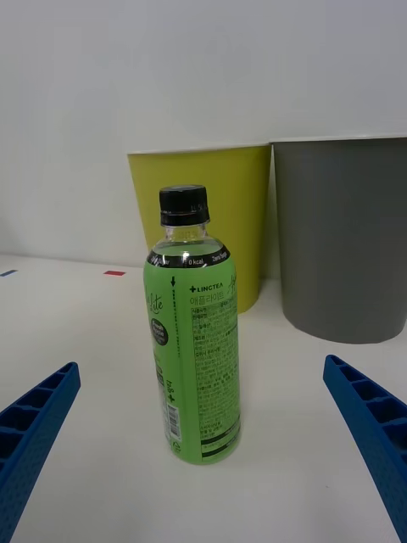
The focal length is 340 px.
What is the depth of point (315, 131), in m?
0.49
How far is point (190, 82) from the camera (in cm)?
52.5
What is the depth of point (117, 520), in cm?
22.1
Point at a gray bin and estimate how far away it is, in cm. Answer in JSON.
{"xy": [344, 238], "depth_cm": 34.7}
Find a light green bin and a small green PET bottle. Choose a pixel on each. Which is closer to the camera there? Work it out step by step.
Light green bin: pixel (240, 220), depth ≈ 42.2 cm
Small green PET bottle: pixel (195, 328), depth ≈ 21.0 cm
Depths: 21.0 < 42.2
Closer: small green PET bottle
